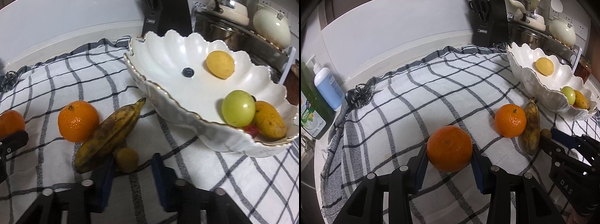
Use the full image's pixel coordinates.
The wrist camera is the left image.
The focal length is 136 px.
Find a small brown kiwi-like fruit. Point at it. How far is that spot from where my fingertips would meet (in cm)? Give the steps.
Where the fingertips would meet: pixel (134, 158), depth: about 12.9 cm
Small brown kiwi-like fruit: pixel (126, 159), depth: about 11.4 cm
Ahead = object depth - fingertip depth = 11.4 - 12.9 = -1.5 cm
Right of the fingertips: about -0.7 cm
Down from the fingertips: about -0.3 cm
Distance = sqrt(ahead^2 + right^2 + down^2) = sqrt((-1.5)^2 + (-0.7)^2 + (-0.3)^2) = 1.7 cm
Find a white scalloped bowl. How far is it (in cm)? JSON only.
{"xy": [152, 58], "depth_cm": 21.0}
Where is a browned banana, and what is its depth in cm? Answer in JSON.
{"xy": [111, 130], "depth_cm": 12.5}
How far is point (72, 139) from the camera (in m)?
0.129
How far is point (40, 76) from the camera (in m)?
0.254
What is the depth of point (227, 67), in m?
0.188
